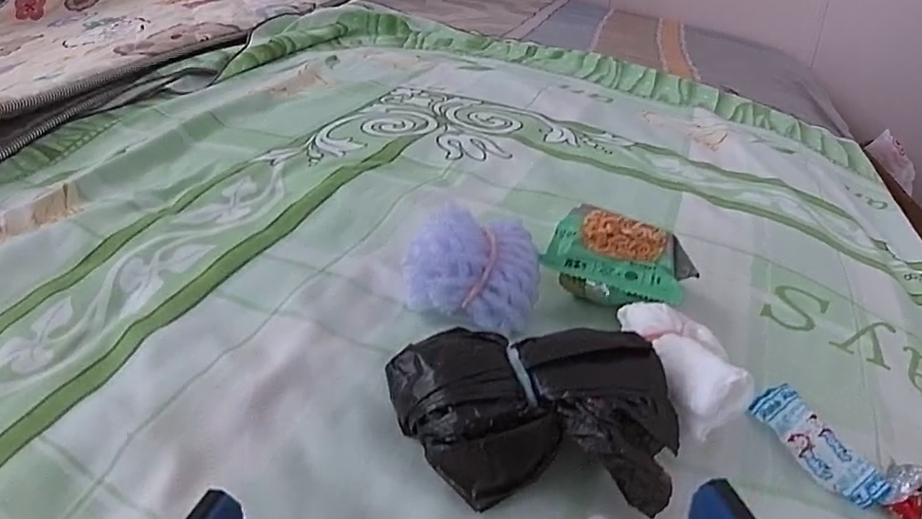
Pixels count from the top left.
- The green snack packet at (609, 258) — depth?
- 301 millimetres
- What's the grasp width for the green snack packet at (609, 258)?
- 73 millimetres
